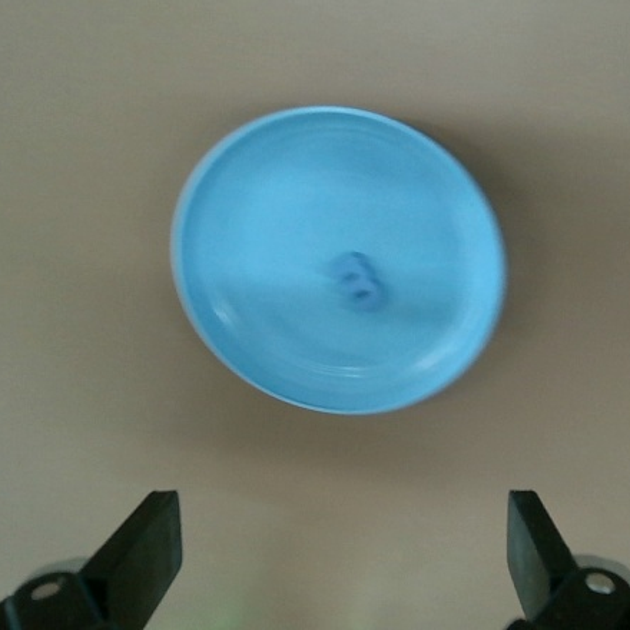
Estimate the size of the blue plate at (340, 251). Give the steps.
Real size ~ 19.7 cm
Opposite edges: (172, 259), (504, 259)
Apparent size = 504 - 172 = 332 px
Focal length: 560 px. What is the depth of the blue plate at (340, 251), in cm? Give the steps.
Depth = focal length * real size / apparent size = 560 * 19.7 / 332 = 33.2 cm
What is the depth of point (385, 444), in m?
0.410
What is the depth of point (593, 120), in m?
0.306
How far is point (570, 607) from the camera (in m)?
0.097
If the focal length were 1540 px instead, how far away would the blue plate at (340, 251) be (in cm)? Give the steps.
Depth = focal length * real size / apparent size = 1540 * 19.7 / 332 = 91.4 cm
